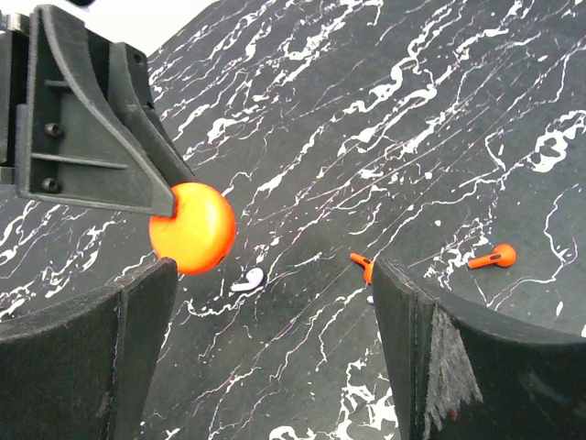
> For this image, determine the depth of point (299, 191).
about 364 millimetres
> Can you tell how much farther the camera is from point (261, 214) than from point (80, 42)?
about 175 millimetres
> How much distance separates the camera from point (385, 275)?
about 128 millimetres
